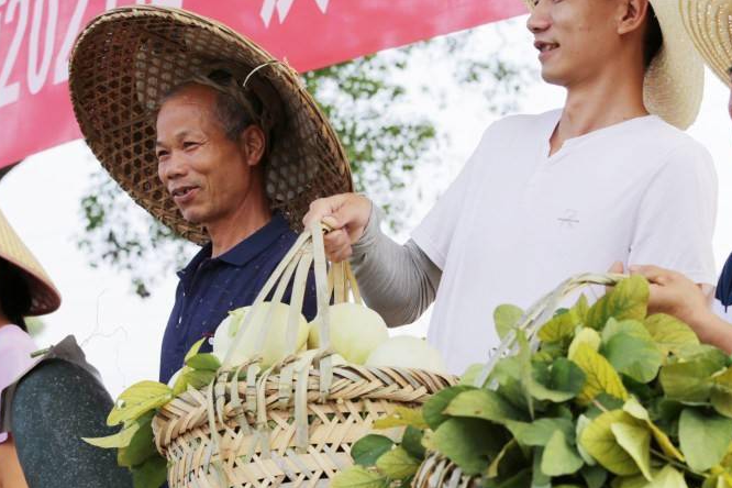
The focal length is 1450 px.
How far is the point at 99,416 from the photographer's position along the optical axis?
2.19 m

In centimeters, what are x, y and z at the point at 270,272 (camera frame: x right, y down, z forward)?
(-17, 5, 264)

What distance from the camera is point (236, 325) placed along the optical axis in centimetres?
204

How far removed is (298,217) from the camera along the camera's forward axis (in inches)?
111

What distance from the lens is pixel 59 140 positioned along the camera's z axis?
4625mm

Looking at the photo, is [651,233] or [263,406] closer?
[263,406]

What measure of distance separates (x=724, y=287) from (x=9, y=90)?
343 centimetres

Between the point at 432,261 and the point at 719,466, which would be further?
the point at 432,261

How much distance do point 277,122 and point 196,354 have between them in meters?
0.96

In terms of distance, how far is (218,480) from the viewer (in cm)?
180

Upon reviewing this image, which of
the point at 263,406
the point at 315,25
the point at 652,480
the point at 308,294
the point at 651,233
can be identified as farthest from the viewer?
the point at 315,25

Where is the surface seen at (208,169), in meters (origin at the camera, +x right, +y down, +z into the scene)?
(-0.30, -0.14, 2.70)

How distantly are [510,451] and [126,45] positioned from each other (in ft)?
5.65

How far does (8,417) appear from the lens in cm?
222

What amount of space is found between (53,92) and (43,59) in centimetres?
15

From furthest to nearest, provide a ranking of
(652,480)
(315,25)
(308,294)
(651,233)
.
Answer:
(315,25) > (308,294) > (651,233) > (652,480)

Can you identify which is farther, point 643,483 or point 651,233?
point 651,233

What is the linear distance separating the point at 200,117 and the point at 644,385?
1.51 metres

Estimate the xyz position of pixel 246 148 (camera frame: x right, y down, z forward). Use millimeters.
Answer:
(-227, -181, 2751)

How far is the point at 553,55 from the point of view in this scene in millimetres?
2328

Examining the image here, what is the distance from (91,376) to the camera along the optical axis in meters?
2.24

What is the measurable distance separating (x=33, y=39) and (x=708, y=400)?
3838 mm

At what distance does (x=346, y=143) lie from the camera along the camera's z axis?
7.89 metres
